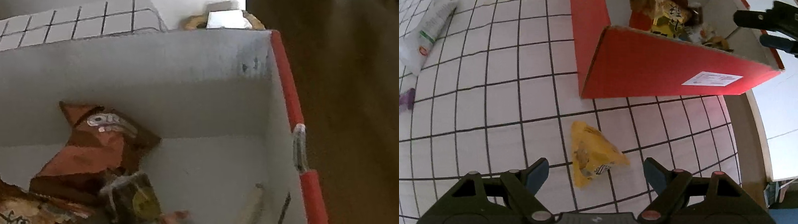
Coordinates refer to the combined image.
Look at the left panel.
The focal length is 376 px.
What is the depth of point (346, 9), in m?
1.722
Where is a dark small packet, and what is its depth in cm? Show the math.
Position in the image: (131, 202)
Endpoints: (105, 210), (154, 193)
Size in the image = sqrt((154 - 105)**2 + (210 - 193)**2) = 52 px
Physical size ~ 3.4 cm
Depth = focal length * physical size / size in the image = 376 * 3.4 / 52 = 24.6 cm
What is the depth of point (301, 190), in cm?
17.0
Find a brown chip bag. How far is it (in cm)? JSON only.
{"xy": [96, 146], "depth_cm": 25.8}
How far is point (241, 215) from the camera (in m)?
0.273
